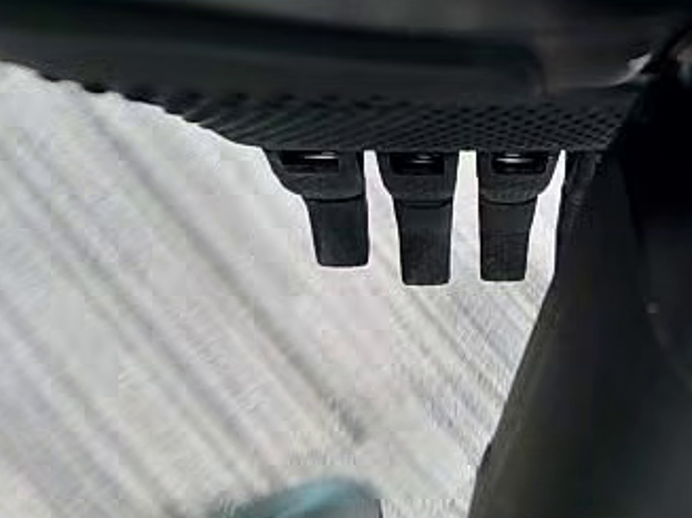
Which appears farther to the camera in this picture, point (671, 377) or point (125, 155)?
point (125, 155)

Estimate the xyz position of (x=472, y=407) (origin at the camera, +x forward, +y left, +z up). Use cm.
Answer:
(59.4, -11.8, -13.8)

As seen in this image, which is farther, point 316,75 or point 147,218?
point 147,218

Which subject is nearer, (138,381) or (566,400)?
(566,400)

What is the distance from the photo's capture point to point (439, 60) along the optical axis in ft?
0.230

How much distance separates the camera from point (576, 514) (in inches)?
3.00

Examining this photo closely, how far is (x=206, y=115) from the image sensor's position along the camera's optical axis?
0.094m

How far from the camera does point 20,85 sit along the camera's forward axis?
619 millimetres

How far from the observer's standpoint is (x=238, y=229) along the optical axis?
1.986 ft

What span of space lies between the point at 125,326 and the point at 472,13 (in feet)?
1.890

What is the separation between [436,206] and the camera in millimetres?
170

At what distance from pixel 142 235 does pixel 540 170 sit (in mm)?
526

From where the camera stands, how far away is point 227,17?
0.069 meters

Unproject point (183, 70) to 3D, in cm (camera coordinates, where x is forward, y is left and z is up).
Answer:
(7.7, 1.8, 2.1)

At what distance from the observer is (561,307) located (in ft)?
0.269

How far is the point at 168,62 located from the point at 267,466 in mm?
549

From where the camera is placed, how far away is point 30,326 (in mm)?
602

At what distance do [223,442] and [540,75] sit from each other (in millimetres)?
559

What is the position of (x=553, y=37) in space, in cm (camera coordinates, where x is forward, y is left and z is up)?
(6.3, -2.2, 2.3)

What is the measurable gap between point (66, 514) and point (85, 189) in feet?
0.869

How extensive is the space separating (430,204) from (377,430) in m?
0.453
